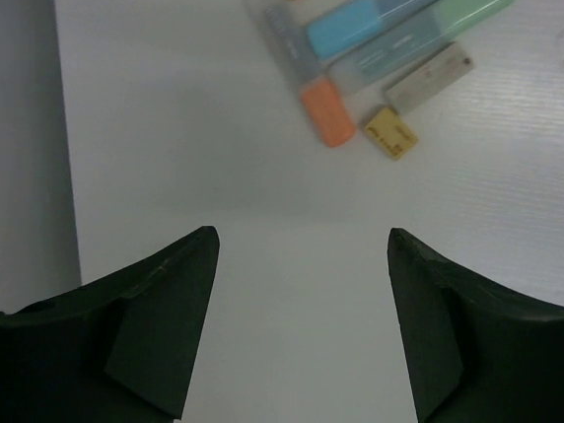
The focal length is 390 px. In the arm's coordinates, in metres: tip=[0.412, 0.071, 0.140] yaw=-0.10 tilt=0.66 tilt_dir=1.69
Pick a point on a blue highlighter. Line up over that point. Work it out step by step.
Blue highlighter: at (369, 14)
Where the gripper would land: (340, 170)
Offset right in the image ≈ 0.019 m
Offset up in the image ≈ 0.100 m
Image right, in the arm's axes = (cos(yaw), sin(yaw)) = (cos(-0.10), sin(-0.10)) = (0.995, -0.100)
Image up, in the arm's axes = (-sin(yaw), cos(yaw)) = (0.100, 0.995)
Move = offset right * image right + offset up * image up = 0.019 * (0.995, -0.100) + 0.100 * (0.100, 0.995) = (0.029, 0.098) m
Goal = tip + move = (0.412, 0.071) + (0.029, 0.098) = (0.441, 0.169) m
Length of the move = sqrt(0.029^2 + 0.098^2) = 0.102 m
Lined up already (within 0.02 m)? 0.102 >= 0.02, so no
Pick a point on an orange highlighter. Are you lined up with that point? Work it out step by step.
Orange highlighter: at (320, 98)
Where the gripper would land: (340, 170)
Offset right in the image ≈ -0.011 m
Offset up in the image ≈ 0.050 m
Image right, in the arm's axes = (cos(yaw), sin(yaw)) = (cos(-0.10), sin(-0.10)) = (0.995, -0.100)
Image up, in the arm's axes = (-sin(yaw), cos(yaw)) = (0.100, 0.995)
Move = offset right * image right + offset up * image up = -0.011 * (0.995, -0.100) + 0.050 * (0.100, 0.995) = (-0.006, 0.051) m
Goal = tip + move = (0.412, 0.071) + (-0.006, 0.051) = (0.406, 0.122) m
Length of the move = sqrt((-0.006)^2 + 0.051^2) = 0.051 m
Lined up (within 0.02 m)? 0.051 >= 0.02, so no
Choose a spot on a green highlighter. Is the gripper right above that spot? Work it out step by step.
Green highlighter: at (428, 31)
Where the gripper would land: (340, 170)
Offset right in the image ≈ 0.055 m
Offset up in the image ≈ 0.090 m
Image right, in the arm's axes = (cos(yaw), sin(yaw)) = (cos(-0.10), sin(-0.10)) = (0.995, -0.100)
Image up, in the arm's axes = (-sin(yaw), cos(yaw)) = (0.100, 0.995)
Move = offset right * image right + offset up * image up = 0.055 * (0.995, -0.100) + 0.090 * (0.100, 0.995) = (0.064, 0.084) m
Goal = tip + move = (0.412, 0.071) + (0.064, 0.084) = (0.476, 0.155) m
Length of the move = sqrt(0.064^2 + 0.084^2) = 0.106 m
Lined up (within 0.02 m)? 0.106 >= 0.02, so no
